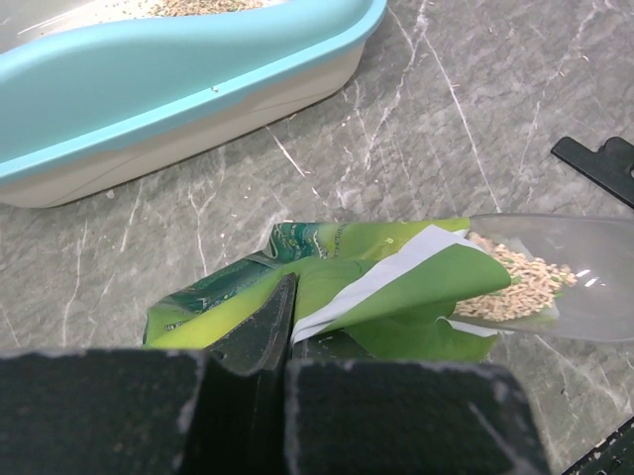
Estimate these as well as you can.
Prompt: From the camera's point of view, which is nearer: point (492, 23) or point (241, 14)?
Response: point (241, 14)

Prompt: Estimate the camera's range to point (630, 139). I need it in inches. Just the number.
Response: 15.2

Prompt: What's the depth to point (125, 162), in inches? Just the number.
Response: 14.5

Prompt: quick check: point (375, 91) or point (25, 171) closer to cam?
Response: point (25, 171)

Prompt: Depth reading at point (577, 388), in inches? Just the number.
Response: 12.3

